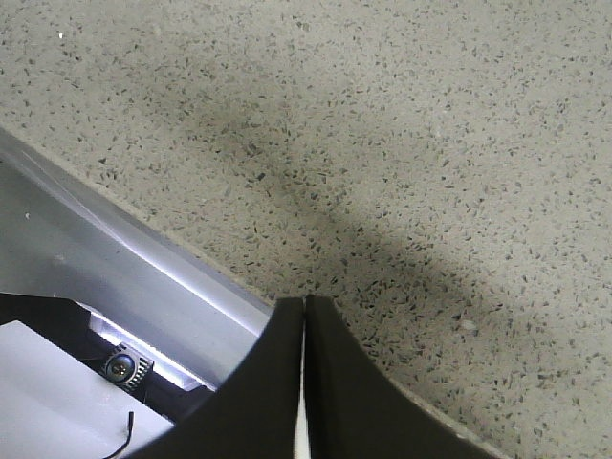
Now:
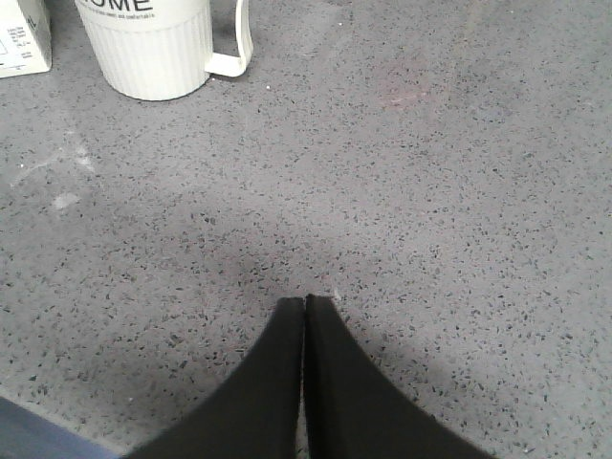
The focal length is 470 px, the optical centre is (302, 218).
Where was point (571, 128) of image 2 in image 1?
out of view
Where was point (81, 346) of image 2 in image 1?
[154, 137]
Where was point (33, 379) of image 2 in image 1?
[103, 161]
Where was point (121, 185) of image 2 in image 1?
out of view
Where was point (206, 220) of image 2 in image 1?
[298, 24]
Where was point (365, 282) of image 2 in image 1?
[474, 126]
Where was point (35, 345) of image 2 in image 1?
[105, 128]
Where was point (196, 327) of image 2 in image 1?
[277, 141]
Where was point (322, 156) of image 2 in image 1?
out of view
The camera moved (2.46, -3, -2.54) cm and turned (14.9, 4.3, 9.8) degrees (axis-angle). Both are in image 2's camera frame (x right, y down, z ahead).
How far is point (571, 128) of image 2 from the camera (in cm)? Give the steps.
Match in image 1: out of view, so can't triangulate
Depth by eye: about 33.2 cm
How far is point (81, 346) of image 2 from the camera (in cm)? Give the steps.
Match in image 1: (154, 137)
Lens distortion: small
Corrected for the turn = (154, 137) rotated by (-14.9, -4.3, -9.8) degrees = (113, 289)
Parallax in y = 289 - 346 = -57 px
Pixels from centre = 289 - 218 = 71 px
Depth = (focal length * move down - pixels from centre * move ahead) / parallax = (470 * (-3) - 71 * (-2.54)) / (-57) = (-1410 - (-180.34)) / (-57) = -1229.66 / (-57) = 21.6 cm
